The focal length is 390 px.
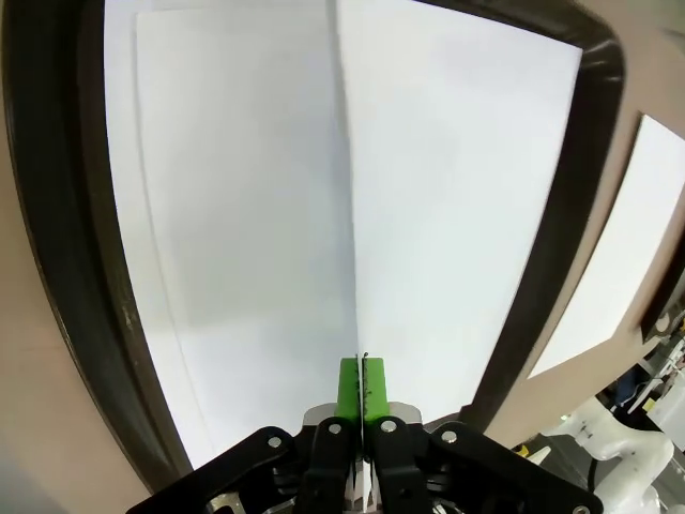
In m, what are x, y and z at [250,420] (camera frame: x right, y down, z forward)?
(-0.060, 0.092, 0.226)

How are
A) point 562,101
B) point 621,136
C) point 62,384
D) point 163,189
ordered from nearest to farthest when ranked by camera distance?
point 163,189 < point 62,384 < point 562,101 < point 621,136

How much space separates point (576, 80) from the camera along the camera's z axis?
0.180m

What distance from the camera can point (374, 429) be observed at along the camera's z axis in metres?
0.100

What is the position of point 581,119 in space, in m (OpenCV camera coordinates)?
(0.142, -0.093, 0.190)

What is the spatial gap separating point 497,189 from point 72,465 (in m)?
0.320

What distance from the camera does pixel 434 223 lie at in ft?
0.643

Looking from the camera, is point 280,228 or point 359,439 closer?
point 359,439

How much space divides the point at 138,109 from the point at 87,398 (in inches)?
5.99

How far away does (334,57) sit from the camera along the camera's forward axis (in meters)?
0.130

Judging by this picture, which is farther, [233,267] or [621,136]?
[621,136]

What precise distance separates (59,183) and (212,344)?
105 millimetres

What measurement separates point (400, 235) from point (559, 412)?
0.573 meters

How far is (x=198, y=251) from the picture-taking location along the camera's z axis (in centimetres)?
15.1

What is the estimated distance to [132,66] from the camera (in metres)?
0.102

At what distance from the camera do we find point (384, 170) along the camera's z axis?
0.167 m

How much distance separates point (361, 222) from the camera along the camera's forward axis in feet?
0.580

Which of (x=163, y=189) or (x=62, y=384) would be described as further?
(x=62, y=384)

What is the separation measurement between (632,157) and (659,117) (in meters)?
0.063

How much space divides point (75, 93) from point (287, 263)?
0.115 metres

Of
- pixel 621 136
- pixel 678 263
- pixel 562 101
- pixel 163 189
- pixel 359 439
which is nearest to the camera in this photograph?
pixel 359 439

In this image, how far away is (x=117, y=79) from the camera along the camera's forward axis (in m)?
0.102

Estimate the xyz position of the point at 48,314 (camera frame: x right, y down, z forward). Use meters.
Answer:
(-0.133, 0.018, 0.136)
